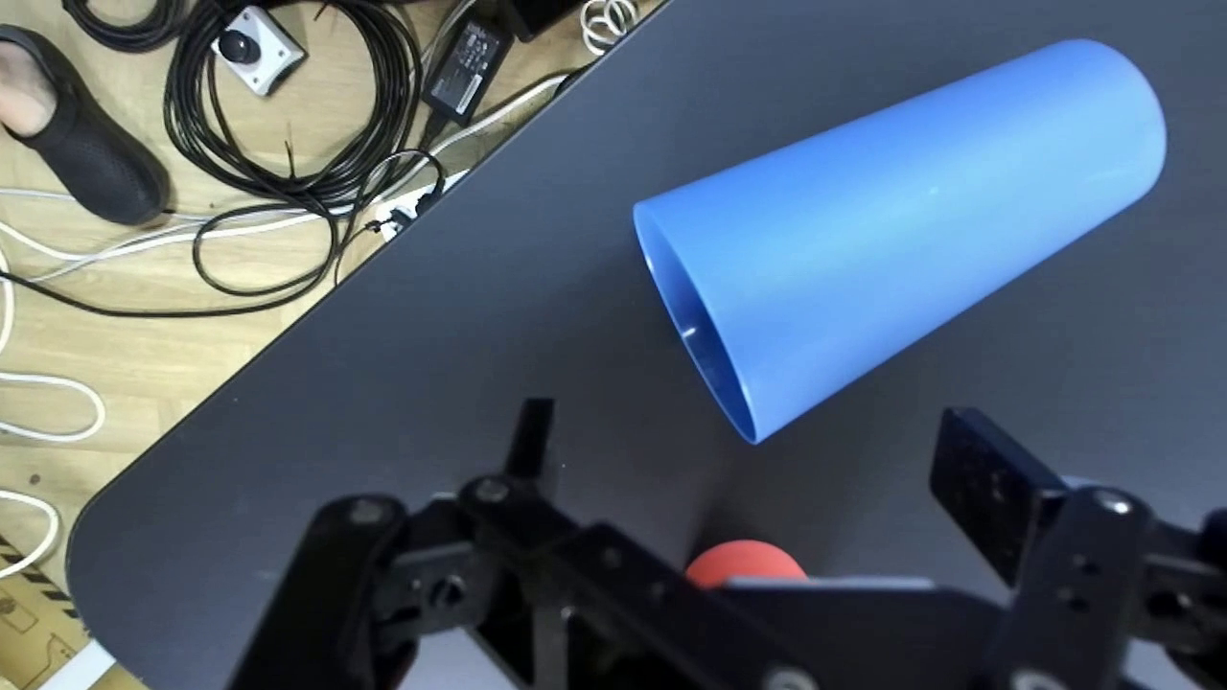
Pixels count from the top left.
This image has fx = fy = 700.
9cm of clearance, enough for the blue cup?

yes

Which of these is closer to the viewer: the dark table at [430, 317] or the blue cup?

the blue cup

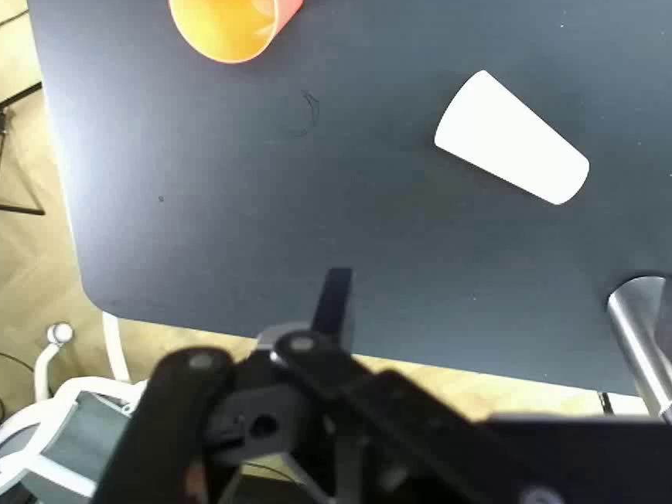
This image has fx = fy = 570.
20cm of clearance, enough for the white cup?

yes

